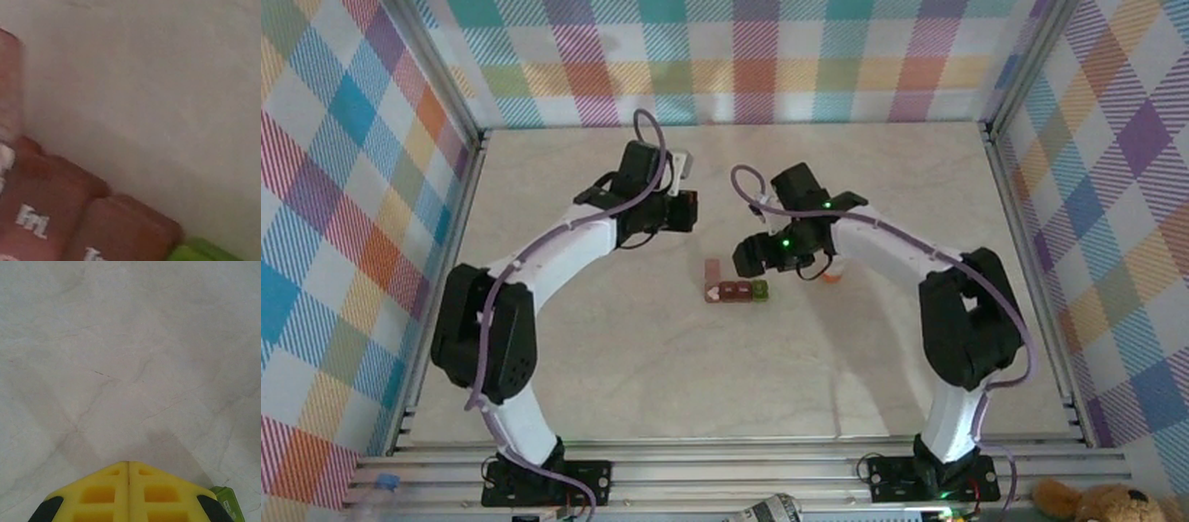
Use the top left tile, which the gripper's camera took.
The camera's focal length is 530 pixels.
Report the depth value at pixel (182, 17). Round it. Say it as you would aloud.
seventeen centimetres

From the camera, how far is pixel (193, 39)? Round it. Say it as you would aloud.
seventeen centimetres

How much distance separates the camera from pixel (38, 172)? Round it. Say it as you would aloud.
seventeen centimetres

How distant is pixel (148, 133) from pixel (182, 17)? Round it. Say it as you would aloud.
four centimetres

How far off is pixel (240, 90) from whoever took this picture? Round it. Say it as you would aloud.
seventeen centimetres

